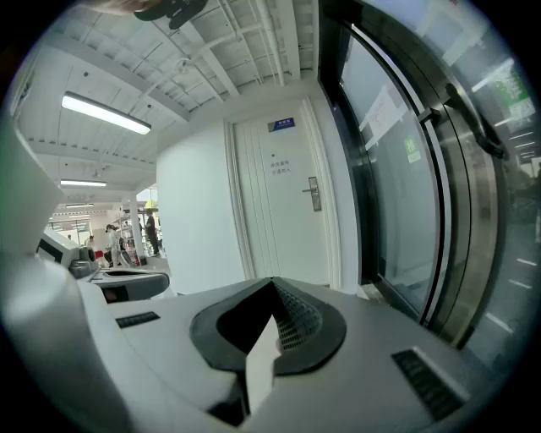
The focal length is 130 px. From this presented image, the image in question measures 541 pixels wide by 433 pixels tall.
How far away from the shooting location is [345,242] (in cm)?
111.9

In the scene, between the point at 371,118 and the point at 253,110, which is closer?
the point at 371,118

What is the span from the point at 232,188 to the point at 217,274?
3.567ft

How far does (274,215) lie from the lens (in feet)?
4.261

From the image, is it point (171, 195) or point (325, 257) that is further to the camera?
point (171, 195)

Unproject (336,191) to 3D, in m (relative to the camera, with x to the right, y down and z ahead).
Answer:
(0.600, -0.226, 1.111)

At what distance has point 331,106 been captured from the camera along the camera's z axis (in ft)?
3.312

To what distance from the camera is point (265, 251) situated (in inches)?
53.22

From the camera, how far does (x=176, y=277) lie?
5.622ft

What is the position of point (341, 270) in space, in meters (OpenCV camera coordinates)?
(0.705, 0.549, 1.137)

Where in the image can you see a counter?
[127, 280]

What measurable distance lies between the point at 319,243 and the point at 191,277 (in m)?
1.840

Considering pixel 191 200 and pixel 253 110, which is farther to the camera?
pixel 191 200

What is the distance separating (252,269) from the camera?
138.6cm

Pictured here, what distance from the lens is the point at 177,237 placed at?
1614mm

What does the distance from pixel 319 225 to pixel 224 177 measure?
113.6 centimetres

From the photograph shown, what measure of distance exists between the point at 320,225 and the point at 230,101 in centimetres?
188.3

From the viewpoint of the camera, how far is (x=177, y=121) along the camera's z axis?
1.505 meters

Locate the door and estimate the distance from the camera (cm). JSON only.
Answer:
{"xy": [278, 199], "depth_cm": 127.7}
